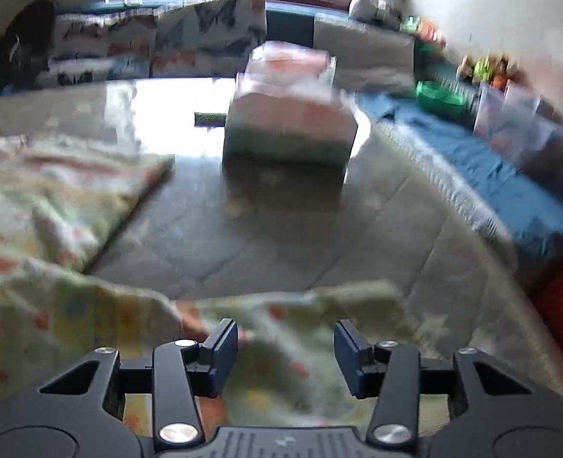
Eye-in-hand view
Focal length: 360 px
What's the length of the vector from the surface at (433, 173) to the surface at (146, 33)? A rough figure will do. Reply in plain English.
Around 145 cm.

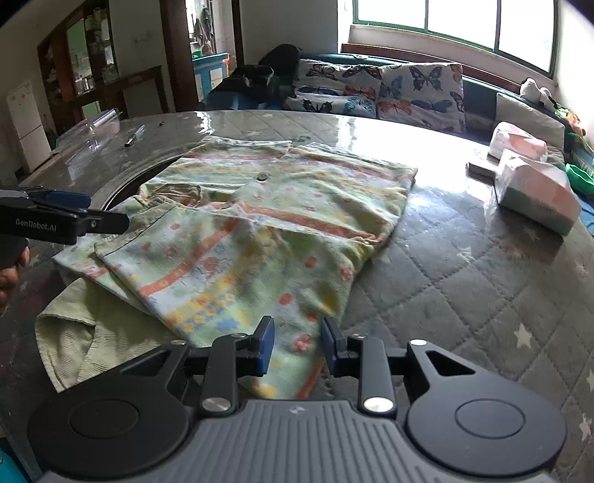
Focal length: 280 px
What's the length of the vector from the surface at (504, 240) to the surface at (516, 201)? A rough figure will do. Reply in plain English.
Around 8 cm.

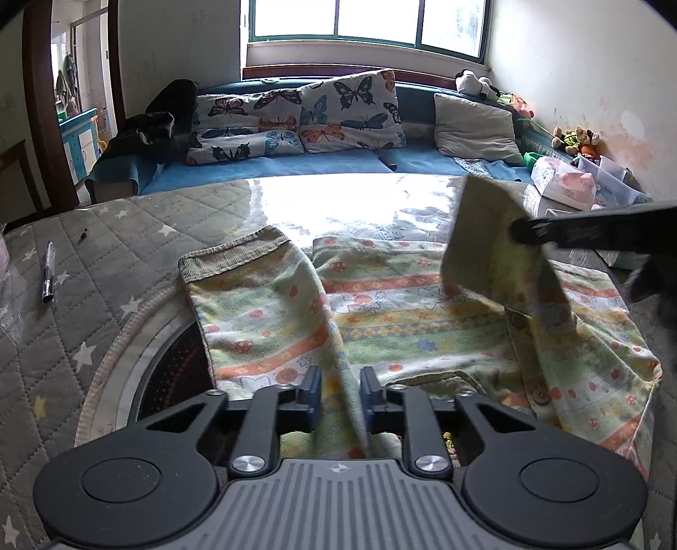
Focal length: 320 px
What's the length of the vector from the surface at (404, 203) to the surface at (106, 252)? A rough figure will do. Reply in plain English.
Around 35 cm.

